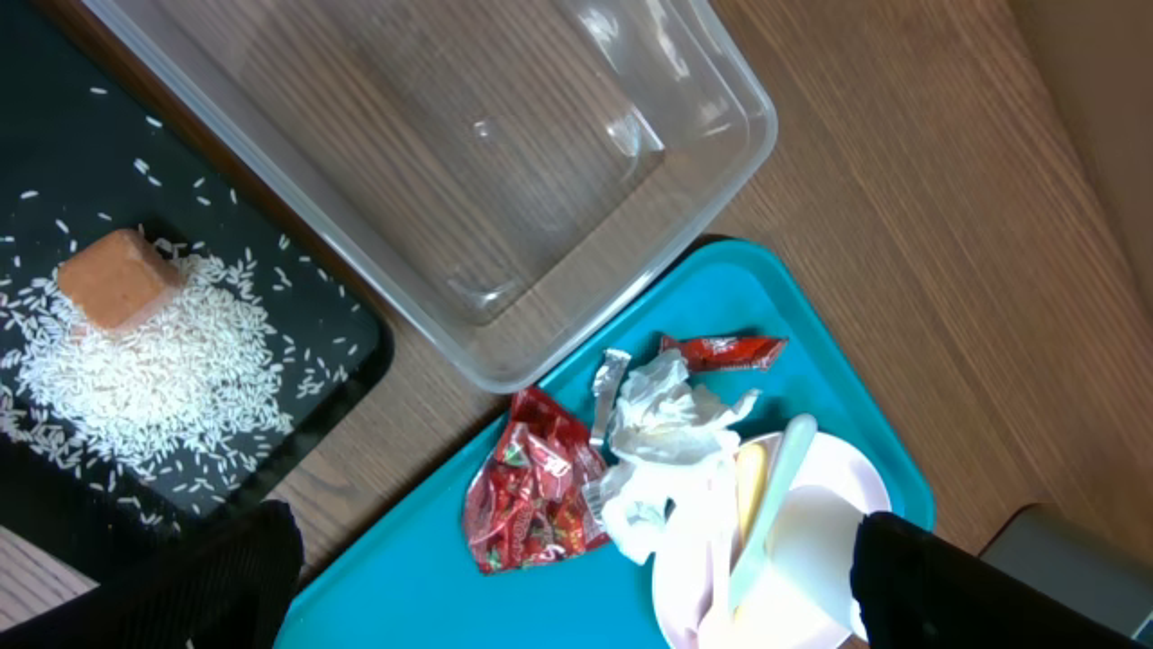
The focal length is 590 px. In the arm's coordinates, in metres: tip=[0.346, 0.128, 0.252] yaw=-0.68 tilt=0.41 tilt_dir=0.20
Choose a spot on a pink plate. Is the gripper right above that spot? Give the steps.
Pink plate: at (789, 622)
Going straight down, the gripper lands at: (472, 348)
Offset right in the picture ≈ 0.234 m
Offset up in the picture ≈ -0.225 m
Picture right, in the arm's axes = (cos(yaw), sin(yaw)) = (cos(-0.68), sin(-0.68)) = (0.778, -0.629)
Picture up, in the arm's axes = (-sin(yaw), cos(yaw)) = (0.629, 0.778)
Move = offset right * picture right + offset up * picture up = 0.234 * (0.778, -0.629) + (-0.225) * (0.629, 0.778) = (0.041, -0.322) m
New position = tip + move = (0.346, 0.128) + (0.041, -0.322) = (0.387, -0.194) m
Distance to move = sqrt(0.041^2 + (-0.322)^2) = 0.325 m
Lined up (within 0.02 m)? 0.325 >= 0.02, so no
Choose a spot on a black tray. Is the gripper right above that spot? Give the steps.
Black tray: at (78, 132)
Going straight down, the gripper lands at: (472, 348)
Offset right in the picture ≈ -0.178 m
Offset up in the picture ≈ 0.096 m
Picture right, in the arm's axes = (cos(yaw), sin(yaw)) = (cos(-0.68), sin(-0.68)) = (0.778, -0.629)
Picture up, in the arm's axes = (-sin(yaw), cos(yaw)) = (0.629, 0.778)
Move = offset right * picture right + offset up * picture up = -0.178 * (0.778, -0.629) + 0.096 * (0.629, 0.778) = (-0.078, 0.187) m
New position = tip + move = (0.346, 0.128) + (-0.078, 0.187) = (0.268, 0.315) m
Distance to move = sqrt((-0.078)^2 + 0.187^2) = 0.203 m
Lined up (within 0.02 m)? 0.203 >= 0.02, so no
